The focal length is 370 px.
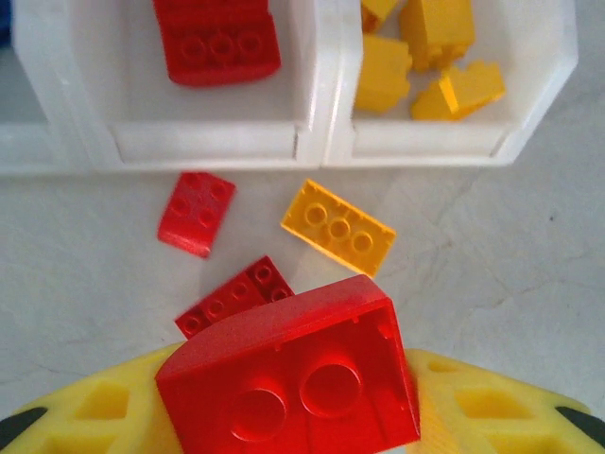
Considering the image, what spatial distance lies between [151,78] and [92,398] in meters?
0.206

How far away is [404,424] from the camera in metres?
0.074

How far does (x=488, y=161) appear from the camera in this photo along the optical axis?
0.222m

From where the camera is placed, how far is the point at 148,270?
0.222m

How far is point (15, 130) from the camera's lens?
17.3 centimetres

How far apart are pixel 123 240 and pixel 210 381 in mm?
173

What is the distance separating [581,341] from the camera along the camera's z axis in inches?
10.26

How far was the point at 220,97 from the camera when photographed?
9.06 inches

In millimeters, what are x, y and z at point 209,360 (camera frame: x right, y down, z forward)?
(-18, 27, 74)

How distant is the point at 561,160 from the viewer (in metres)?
0.265

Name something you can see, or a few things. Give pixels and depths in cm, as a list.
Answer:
- red lego (293, 374): 7.5 cm
- yellow lego (337, 227): 22.0 cm

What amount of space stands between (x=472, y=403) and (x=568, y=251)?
25.1 cm

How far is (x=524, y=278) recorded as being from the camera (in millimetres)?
257

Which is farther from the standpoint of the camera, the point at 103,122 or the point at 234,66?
the point at 234,66

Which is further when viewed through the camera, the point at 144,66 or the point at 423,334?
the point at 423,334

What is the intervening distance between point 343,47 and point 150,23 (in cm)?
13.5

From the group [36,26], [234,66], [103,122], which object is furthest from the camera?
[234,66]

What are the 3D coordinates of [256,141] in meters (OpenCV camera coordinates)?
(-0.021, -0.045, 0.194)
